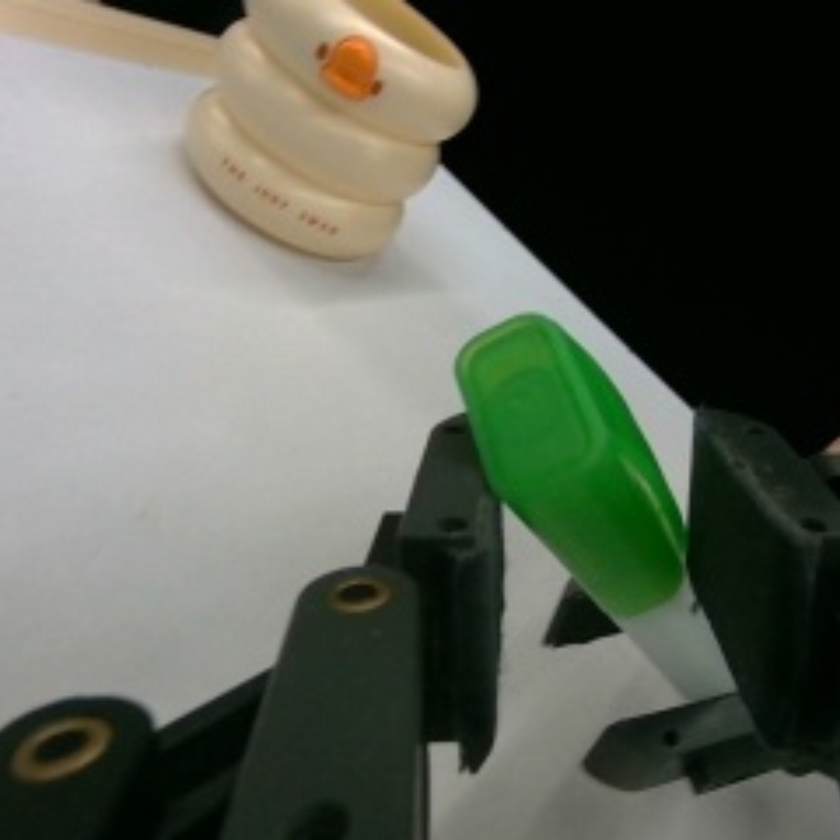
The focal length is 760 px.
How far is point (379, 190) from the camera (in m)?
0.328
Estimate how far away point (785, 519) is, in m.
0.078
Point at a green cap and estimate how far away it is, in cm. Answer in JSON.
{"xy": [565, 435], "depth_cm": 9.4}
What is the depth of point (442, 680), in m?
0.078
